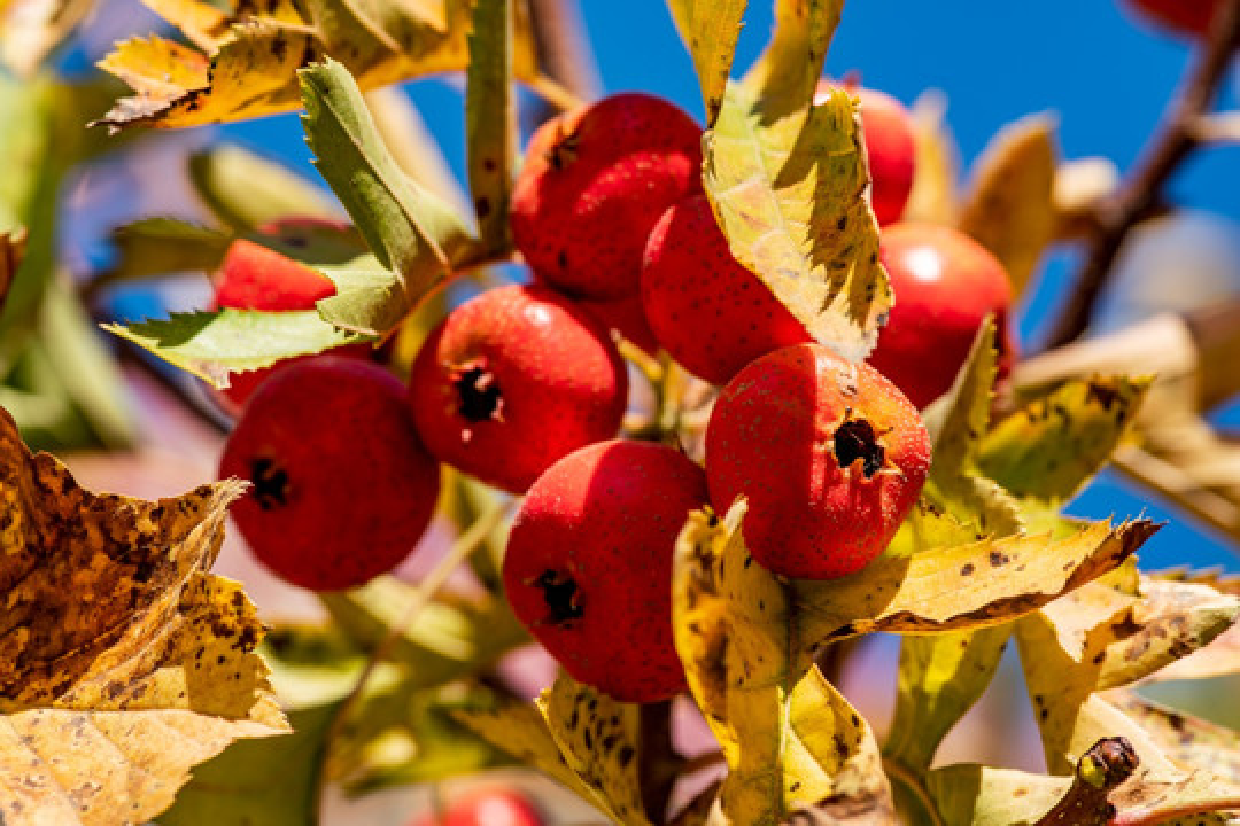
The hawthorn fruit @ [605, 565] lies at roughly 12.5 centimetres from the camera.
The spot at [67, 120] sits 21.1 centimetres from the camera.
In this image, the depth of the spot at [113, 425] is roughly 21.8 centimetres.
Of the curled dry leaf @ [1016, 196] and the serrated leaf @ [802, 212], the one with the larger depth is the curled dry leaf.
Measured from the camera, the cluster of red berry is 13.5 centimetres away.
